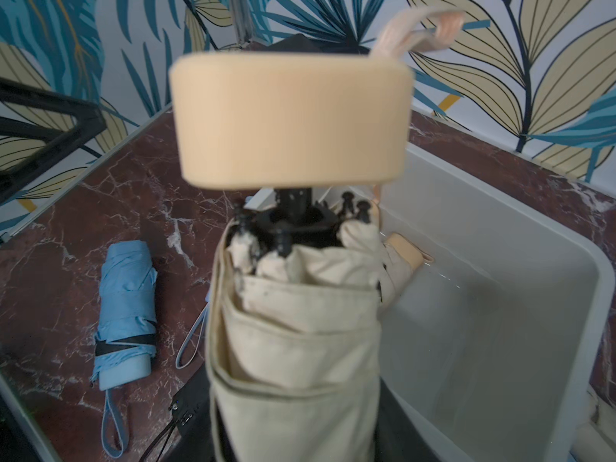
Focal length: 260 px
The camera depth at point (576, 315) is 22.2 cm.
Comparing how far point (248, 136) and point (13, 435) are from the camera, the nearer is point (248, 136).
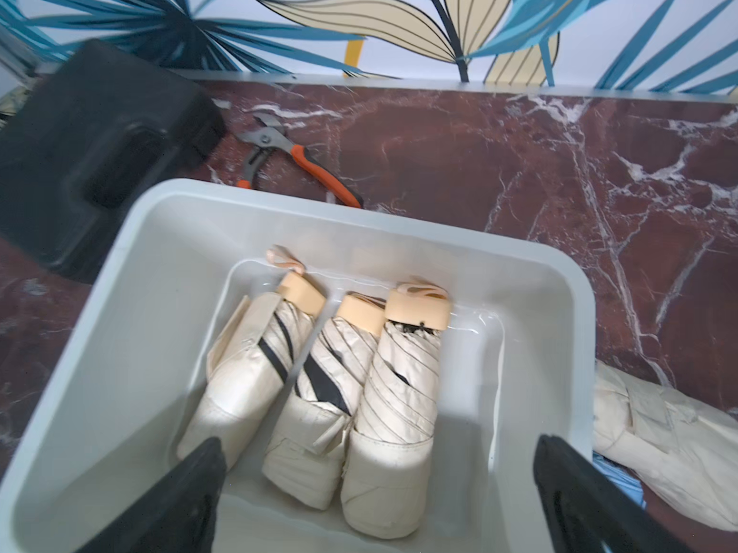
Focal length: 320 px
The camera depth at the cream folded umbrellas at (396, 383) is 24.9 cm.
Comparing how far point (101, 480) and point (718, 143) are from the camera, the nearer is point (101, 480).
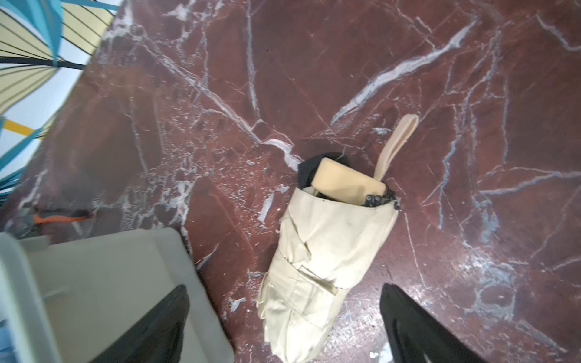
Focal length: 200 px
The camera depth at point (213, 196) is 24.4 cm.
Comparing how far point (451, 338) and the beige umbrella at (321, 261) are from the camera, the nearer is point (451, 338).
